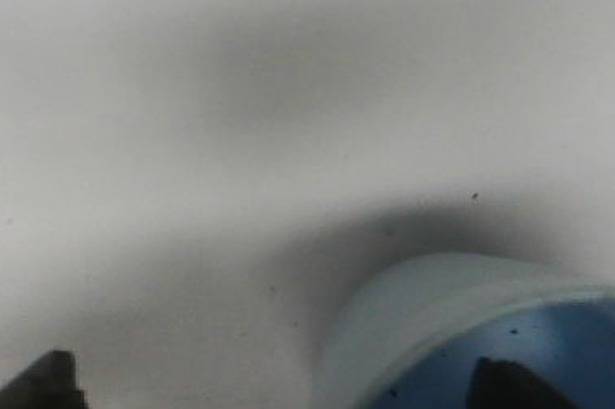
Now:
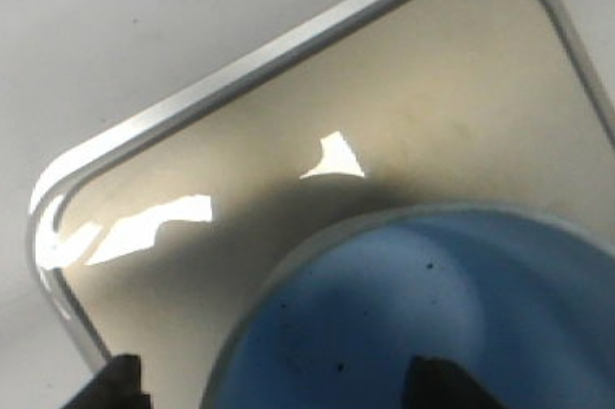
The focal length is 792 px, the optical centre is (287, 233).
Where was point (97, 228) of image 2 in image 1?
out of view
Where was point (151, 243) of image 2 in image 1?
out of view
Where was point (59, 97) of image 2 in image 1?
out of view
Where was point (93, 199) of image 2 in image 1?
out of view
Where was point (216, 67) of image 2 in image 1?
out of view
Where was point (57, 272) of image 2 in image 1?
out of view
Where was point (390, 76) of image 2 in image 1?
out of view
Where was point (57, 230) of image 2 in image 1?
out of view
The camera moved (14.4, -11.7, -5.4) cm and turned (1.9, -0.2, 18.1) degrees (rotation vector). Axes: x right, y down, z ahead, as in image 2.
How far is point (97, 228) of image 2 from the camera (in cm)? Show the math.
Match in image 1: out of view, so can't triangulate
Depth ≈ 18.8 cm
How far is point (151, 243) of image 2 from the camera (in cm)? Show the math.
Match in image 1: out of view, so can't triangulate
Depth ≈ 18.9 cm
